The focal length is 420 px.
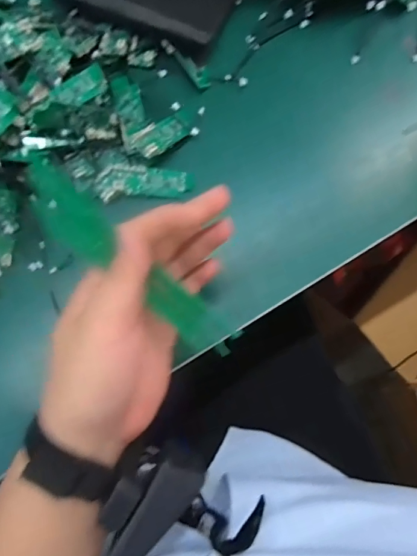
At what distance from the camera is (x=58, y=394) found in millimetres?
217

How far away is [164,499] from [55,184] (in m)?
0.252

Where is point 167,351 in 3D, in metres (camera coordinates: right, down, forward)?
(-0.027, 0.048, 0.270)

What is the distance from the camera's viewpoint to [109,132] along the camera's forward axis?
13.71 inches

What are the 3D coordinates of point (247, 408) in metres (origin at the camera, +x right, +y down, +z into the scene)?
(0.049, 0.163, 0.521)

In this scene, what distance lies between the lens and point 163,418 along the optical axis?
480mm

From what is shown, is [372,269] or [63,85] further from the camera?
[372,269]

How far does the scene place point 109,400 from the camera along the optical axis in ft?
0.724

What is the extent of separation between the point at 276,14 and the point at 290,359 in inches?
15.11

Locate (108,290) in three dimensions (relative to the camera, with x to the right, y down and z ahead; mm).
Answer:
(-53, 7, 218)

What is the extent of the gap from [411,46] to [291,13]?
0.388 feet

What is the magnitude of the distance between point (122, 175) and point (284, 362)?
0.317m

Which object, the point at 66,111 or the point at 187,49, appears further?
the point at 187,49

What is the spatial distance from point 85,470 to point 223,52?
0.371 meters

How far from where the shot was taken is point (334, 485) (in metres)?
0.294

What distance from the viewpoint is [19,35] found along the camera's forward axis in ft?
1.073

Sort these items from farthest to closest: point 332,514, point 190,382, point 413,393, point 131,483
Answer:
point 413,393, point 190,382, point 332,514, point 131,483

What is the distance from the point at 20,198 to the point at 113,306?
0.179m

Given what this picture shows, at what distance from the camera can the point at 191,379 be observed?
507mm

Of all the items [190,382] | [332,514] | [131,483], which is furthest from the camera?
[190,382]

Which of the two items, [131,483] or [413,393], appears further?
[413,393]

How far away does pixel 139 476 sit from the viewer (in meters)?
0.223

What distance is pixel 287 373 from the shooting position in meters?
0.531
